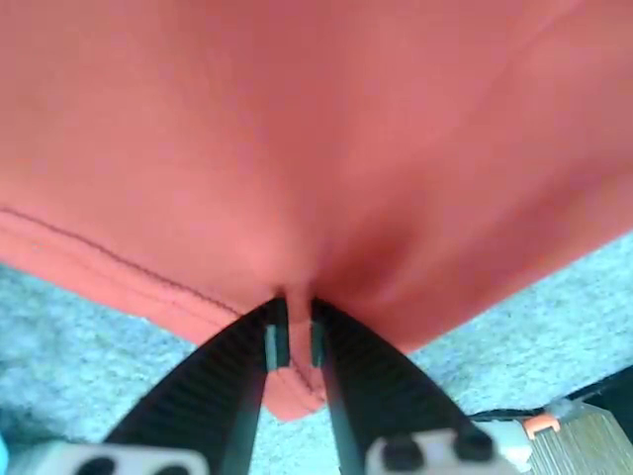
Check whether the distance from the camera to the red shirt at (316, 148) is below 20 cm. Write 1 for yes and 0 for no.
1
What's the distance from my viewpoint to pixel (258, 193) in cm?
10.5 cm
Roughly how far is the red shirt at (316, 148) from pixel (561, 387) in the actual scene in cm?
20.3 cm
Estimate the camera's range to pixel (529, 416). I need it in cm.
24.5 cm
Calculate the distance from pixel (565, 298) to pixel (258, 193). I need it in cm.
12.6 cm
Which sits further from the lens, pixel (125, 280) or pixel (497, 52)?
Pixel (125, 280)
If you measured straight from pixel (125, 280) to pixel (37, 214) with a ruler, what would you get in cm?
2.5 cm
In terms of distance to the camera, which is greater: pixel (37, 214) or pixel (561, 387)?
Pixel (561, 387)
